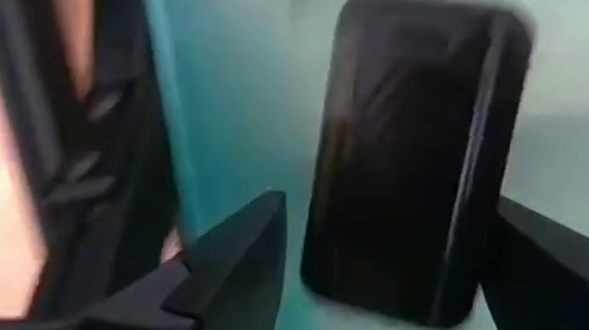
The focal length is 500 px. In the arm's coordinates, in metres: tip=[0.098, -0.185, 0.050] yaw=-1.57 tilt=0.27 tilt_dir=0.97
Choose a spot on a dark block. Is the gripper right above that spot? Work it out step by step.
Dark block: pixel (413, 155)
Spot straight below the gripper: (374, 209)
Offset right in the picture: about 0.009 m
Offset up in the picture: about 0.018 m
Picture right, in the arm's axes = (cos(yaw), sin(yaw)) = (cos(-1.57), sin(-1.57)) = (0.001, -1.000)
Picture up, in the arm's axes = (-sin(yaw), cos(yaw)) = (1.000, 0.001)
Move = offset right * picture right + offset up * picture up = 0.009 * (0.001, -1.000) + 0.018 * (1.000, 0.001) = (0.018, -0.009) m
New position = tip + move = (0.098, -0.185) + (0.018, -0.009) = (0.116, -0.194) m
Distance to move = sqrt(0.018^2 + (-0.009)^2) = 0.02012 m
Lined up (within 0.02 m)? 0.02012 >= 0.02, so no
